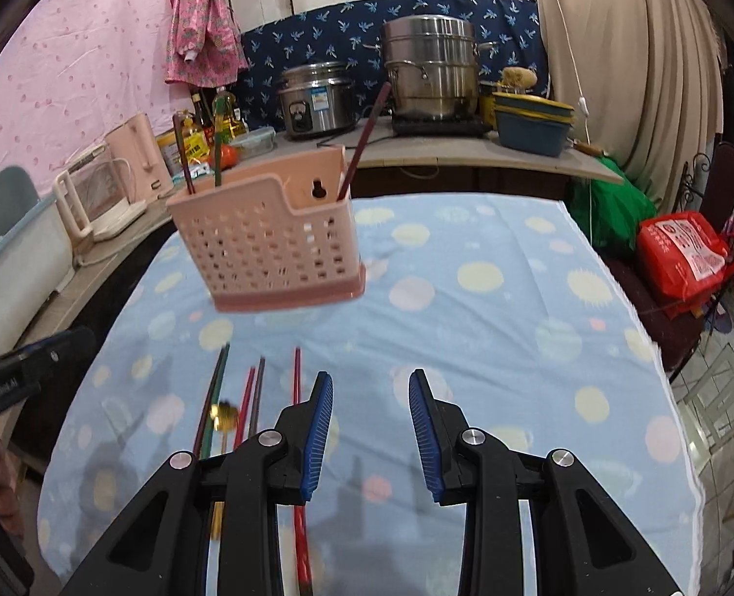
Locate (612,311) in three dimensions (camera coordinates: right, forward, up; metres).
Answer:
(0.266, 0.247, -0.012)

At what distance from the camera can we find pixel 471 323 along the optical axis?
26.7 cm

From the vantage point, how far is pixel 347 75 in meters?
0.787

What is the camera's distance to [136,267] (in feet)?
1.722

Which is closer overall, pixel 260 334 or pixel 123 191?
pixel 260 334

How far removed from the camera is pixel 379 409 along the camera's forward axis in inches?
8.55

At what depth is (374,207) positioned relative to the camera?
477mm

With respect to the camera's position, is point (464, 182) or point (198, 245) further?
point (464, 182)

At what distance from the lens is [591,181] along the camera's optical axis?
2.116 ft

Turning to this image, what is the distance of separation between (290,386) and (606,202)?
90.6 centimetres

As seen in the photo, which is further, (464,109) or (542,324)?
(464,109)

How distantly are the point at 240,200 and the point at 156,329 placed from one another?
0.735ft

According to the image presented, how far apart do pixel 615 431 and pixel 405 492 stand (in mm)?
172

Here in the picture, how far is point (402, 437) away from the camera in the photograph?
0.197 meters

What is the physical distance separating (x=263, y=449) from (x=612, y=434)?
24.4 centimetres

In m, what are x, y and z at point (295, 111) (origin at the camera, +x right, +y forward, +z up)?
(-0.225, 0.795, 0.584)

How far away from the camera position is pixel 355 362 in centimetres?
25.3

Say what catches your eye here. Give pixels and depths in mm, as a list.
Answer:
- gold spoon [225, 418]: 217 mm
- table [515, 320]: 260 mm
- pink utensil holder [271, 238]: 266 mm
